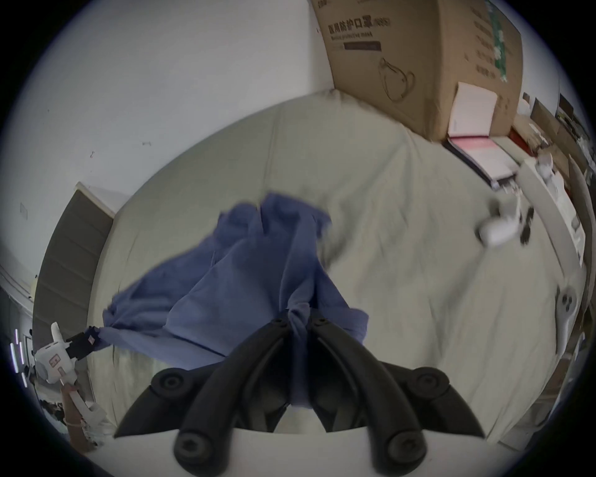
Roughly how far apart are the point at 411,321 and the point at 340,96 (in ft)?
2.346

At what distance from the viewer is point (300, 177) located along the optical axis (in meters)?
0.305

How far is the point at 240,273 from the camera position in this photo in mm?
209

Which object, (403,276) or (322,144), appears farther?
(322,144)

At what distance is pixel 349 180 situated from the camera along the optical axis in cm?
27.0

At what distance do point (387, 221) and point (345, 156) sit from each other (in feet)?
0.531

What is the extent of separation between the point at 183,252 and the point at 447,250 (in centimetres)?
43.3

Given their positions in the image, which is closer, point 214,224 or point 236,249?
point 236,249

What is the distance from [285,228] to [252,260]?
0.059 metres

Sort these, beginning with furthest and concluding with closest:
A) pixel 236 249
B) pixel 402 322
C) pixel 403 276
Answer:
pixel 236 249 > pixel 403 276 > pixel 402 322

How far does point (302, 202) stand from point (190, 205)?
0.295 metres

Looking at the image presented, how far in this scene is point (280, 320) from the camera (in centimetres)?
9.4

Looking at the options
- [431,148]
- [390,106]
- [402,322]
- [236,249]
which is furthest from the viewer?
[390,106]

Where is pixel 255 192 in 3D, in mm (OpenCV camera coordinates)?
(-81, -89, 319)

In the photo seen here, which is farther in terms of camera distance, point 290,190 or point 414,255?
point 290,190

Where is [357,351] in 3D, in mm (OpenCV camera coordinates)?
(26, 49, 63)

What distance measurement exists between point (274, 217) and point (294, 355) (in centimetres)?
18.7

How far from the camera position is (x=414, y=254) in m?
0.185

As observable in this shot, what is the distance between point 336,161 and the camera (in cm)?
30.3

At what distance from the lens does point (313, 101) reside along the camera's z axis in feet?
1.724

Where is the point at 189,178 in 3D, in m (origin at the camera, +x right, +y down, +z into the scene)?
(-0.336, -0.186, 0.458)

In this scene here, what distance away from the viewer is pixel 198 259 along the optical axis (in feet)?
0.830

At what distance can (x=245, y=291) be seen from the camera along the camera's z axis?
19.7 centimetres
